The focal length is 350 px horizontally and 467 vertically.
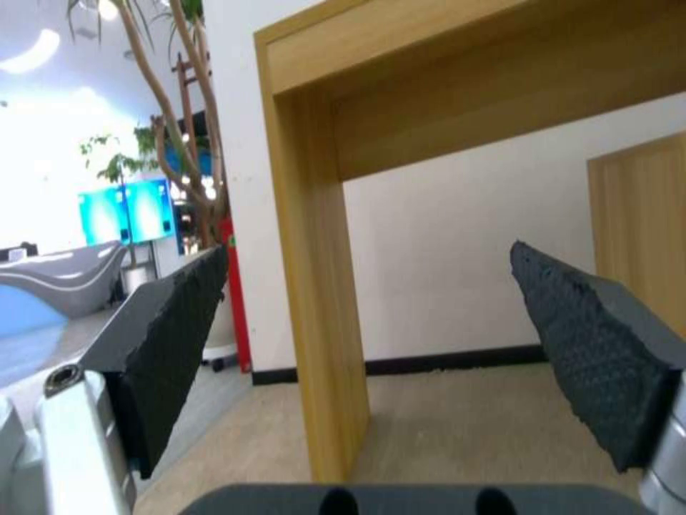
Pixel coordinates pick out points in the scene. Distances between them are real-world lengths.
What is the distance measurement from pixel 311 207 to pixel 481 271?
652 mm

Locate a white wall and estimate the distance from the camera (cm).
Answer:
(443, 265), 118.0 cm

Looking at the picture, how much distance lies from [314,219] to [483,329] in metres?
0.684

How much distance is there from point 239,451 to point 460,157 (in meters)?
0.976

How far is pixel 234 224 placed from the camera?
4.601 ft

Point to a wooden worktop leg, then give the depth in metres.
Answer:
(321, 301), 0.788 metres

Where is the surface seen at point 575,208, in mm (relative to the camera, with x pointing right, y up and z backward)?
(712, 118, -1047)

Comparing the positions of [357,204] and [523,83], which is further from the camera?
[357,204]

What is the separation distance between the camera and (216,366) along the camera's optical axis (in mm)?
1701

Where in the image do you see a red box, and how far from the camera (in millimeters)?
[234, 301], 1592 millimeters

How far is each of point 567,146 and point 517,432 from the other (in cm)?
66.7

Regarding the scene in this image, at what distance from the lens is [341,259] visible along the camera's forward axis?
3.089 ft

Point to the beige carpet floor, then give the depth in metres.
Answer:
[464, 422], 0.897 metres

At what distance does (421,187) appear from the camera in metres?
1.185

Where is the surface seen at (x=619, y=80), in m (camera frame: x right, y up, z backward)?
(0.617, 0.301, -0.761)

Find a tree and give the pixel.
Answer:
(179,136)

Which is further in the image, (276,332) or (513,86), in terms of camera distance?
(276,332)

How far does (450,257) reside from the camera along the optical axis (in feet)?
3.843

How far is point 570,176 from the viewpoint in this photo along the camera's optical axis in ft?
3.429

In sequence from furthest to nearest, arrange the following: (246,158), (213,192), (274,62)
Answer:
(213,192) > (246,158) > (274,62)

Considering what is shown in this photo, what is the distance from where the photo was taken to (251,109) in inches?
52.33

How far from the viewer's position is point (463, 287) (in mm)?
1164
